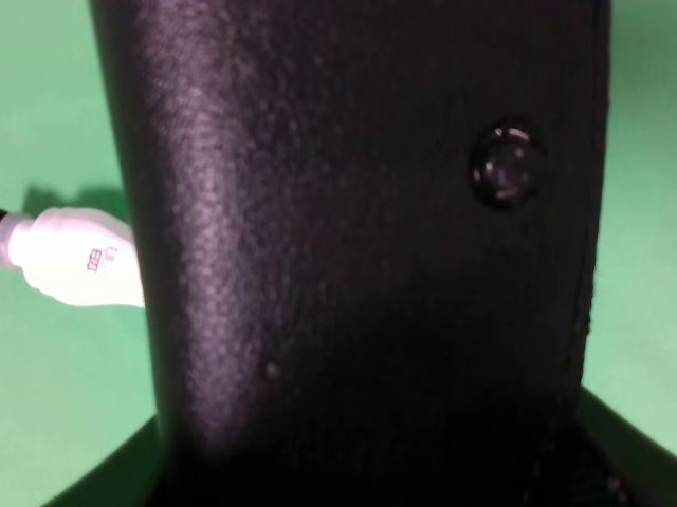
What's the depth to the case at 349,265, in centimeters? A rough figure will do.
It's roughly 7 cm from the lens.

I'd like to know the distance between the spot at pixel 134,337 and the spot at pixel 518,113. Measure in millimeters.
Roughly 291 mm.

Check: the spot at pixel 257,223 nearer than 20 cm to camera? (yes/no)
yes

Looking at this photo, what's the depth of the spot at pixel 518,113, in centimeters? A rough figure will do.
It's 7 cm away.

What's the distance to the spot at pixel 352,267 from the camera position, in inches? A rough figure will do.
I'd estimate 3 in.

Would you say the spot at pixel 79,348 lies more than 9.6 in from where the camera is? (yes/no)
yes

